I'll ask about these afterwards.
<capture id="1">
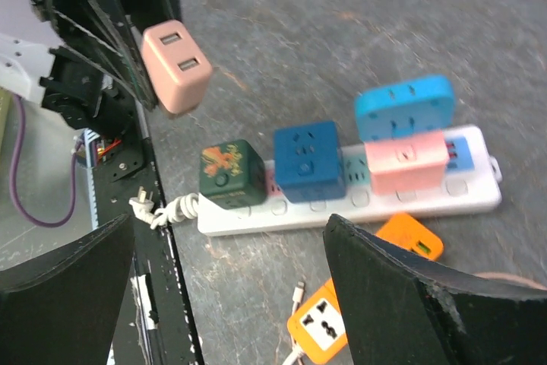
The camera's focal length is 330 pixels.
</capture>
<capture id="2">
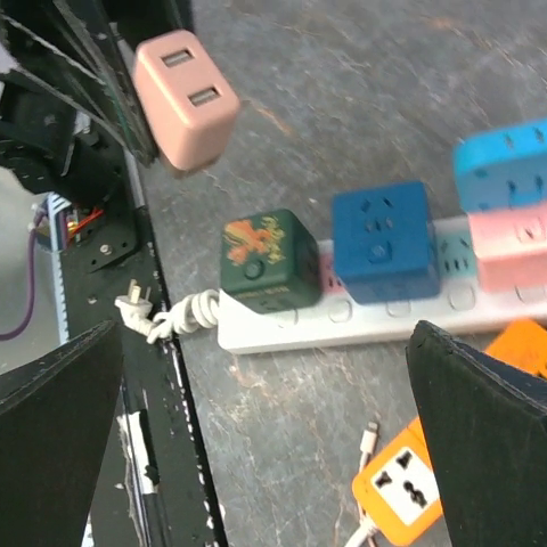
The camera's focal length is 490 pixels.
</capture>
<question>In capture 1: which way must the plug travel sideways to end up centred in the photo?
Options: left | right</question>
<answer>right</answer>
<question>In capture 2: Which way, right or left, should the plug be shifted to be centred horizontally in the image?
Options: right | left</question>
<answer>right</answer>
